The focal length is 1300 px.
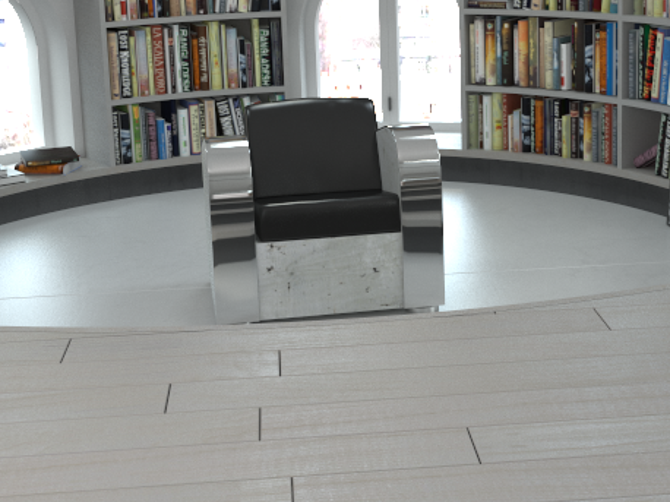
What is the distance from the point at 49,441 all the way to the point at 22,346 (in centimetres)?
46

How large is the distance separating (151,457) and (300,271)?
2.62m

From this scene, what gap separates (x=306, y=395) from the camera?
7.13 feet

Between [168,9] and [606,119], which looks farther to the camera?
[168,9]

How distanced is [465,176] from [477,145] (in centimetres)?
17

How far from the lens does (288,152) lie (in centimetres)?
494

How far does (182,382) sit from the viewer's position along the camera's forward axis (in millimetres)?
2259

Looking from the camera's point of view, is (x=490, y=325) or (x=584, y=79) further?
(x=584, y=79)

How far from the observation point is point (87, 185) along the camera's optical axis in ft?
21.4

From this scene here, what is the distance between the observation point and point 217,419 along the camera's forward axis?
2098 millimetres

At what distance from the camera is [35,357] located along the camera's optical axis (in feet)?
7.90

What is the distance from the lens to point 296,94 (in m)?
7.12

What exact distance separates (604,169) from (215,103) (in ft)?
6.75

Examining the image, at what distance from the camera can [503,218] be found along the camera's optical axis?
5.96 meters

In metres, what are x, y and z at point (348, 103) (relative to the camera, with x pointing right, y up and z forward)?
(0.05, 0.58, 5.04)

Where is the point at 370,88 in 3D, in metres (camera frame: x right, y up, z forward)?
(0.86, 3.91, 30.99)

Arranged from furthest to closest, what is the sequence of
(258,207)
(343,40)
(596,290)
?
1. (343,40)
2. (596,290)
3. (258,207)

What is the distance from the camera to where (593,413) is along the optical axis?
2.05m

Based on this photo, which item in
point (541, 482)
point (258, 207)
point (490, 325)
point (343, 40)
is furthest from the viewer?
point (343, 40)

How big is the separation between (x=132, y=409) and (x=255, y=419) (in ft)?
0.70

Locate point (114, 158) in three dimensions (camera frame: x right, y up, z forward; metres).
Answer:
(-1.11, 0.47, 6.58)

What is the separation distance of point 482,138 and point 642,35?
1.10 m

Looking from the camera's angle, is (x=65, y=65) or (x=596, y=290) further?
(x=65, y=65)
